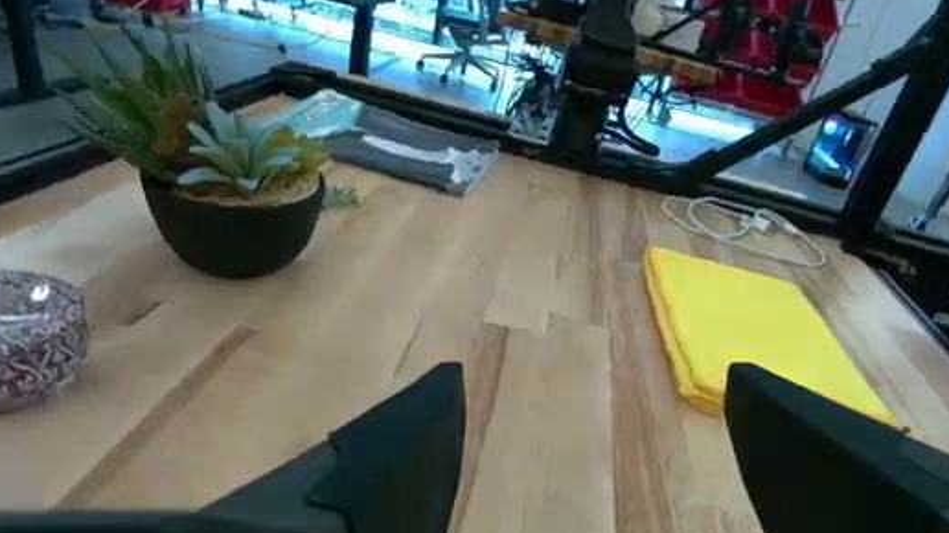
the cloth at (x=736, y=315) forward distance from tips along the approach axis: 15 inches
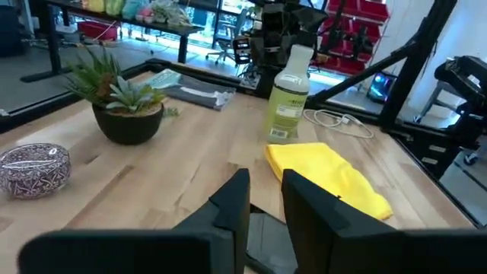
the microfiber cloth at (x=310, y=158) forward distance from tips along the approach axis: 13 inches
